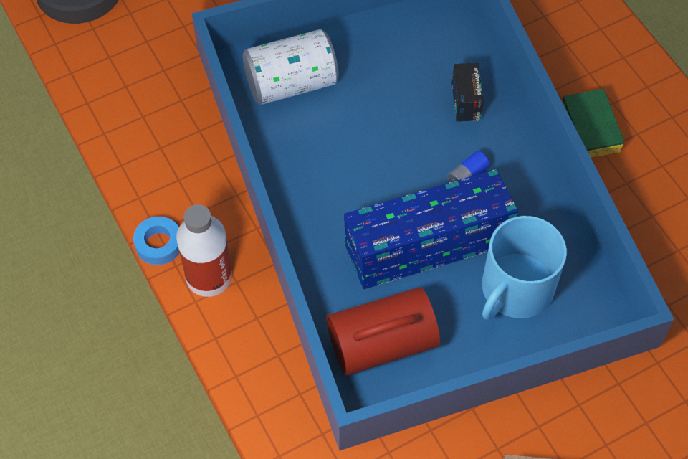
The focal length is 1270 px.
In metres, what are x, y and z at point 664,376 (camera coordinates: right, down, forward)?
(0.374, 0.172, 1.486)

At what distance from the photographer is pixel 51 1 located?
1.72 metres

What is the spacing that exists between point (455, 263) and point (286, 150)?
0.27 m

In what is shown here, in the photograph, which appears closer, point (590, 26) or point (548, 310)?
point (548, 310)

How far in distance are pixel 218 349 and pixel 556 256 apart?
16.30 inches

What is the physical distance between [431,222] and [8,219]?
1136mm

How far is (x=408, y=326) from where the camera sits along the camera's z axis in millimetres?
1438

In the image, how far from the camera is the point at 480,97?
1.63 metres

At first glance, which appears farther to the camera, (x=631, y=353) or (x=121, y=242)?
(x=121, y=242)

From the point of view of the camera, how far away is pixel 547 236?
4.910ft

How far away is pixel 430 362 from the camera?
1491 millimetres

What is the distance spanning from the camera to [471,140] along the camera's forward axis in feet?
5.40

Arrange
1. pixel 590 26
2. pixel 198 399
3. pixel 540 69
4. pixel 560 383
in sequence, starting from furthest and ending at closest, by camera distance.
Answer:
pixel 198 399, pixel 590 26, pixel 540 69, pixel 560 383

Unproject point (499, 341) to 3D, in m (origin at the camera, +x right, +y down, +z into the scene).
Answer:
(0.183, 0.132, 1.505)

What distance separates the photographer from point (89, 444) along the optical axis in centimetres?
215.4

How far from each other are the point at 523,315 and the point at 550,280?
0.08 m

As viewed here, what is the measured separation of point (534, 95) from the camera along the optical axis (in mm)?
1638
